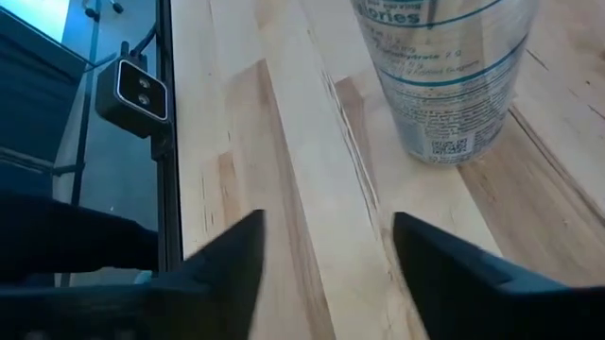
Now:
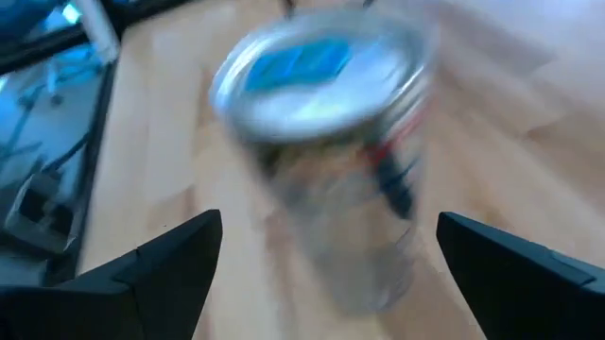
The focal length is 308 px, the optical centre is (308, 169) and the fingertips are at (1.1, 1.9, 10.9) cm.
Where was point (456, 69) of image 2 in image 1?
out of view
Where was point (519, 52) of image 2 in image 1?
out of view
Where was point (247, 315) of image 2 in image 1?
[326, 167]
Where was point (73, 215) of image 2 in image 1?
[163, 94]
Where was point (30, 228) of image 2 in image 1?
[133, 103]
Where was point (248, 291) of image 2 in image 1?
[326, 147]
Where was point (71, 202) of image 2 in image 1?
[160, 81]
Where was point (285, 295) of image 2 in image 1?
[361, 147]
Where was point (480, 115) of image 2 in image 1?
out of view
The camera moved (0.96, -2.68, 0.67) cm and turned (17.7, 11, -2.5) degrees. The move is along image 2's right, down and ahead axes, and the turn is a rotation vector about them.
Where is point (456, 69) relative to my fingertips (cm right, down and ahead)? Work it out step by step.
In image 1: out of view, so can't triangulate
Depth by eye ≈ 26.3 cm
Right of the camera ≈ 12.7 cm
Down from the camera ≈ -8.7 cm
From the fingertips = (right, down, depth) - fingertips = (12.7, -8.7, 26.3) - (1.1, 1.9, 10.9) = (11.6, -10.6, 15.4) cm
Between the fingers? no
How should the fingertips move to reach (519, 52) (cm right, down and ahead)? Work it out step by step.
In image 1: out of view, so can't triangulate
Depth by eye ≈ 25.8 cm
Right of the camera ≈ 17.9 cm
Down from the camera ≈ -10.0 cm
From the fingertips = (right, down, depth) - fingertips = (17.9, -10.0, 25.8) - (1.1, 1.9, 10.9) = (16.8, -11.9, 14.9) cm
Between the fingers? no
